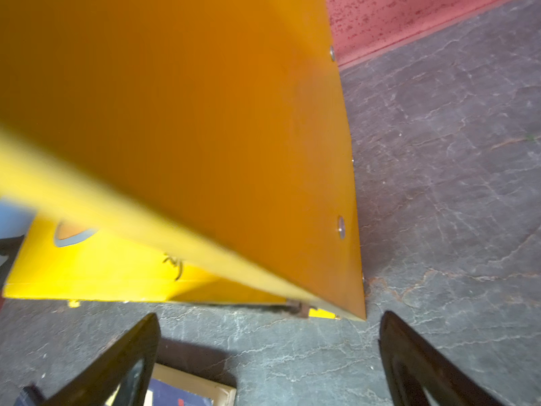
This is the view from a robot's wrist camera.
Operator: How far does the camera sit from the spot at (528, 287)?
Robot: 18.1 centimetres.
Operator: Camera-to-spot at (429, 108) range?
Robot: 27.0 centimetres.
Operator: Quick one: the spot at (411, 319) or the spot at (455, 71), which is farther out from the camera?
Robot: The spot at (455, 71).
Operator: depth from camera for the spot at (483, 154)
Robot: 22.8 centimetres.
Operator: Does the spot at (16, 308) fall at a range of less than 110 centimetres from the camera? (yes/no)
Robot: Yes.
Operator: The spot at (536, 360) — depth?
Robot: 16.5 centimetres.
Operator: how far between the spot at (411, 319) and the spot at (536, 360)
Robot: 7.4 centimetres.
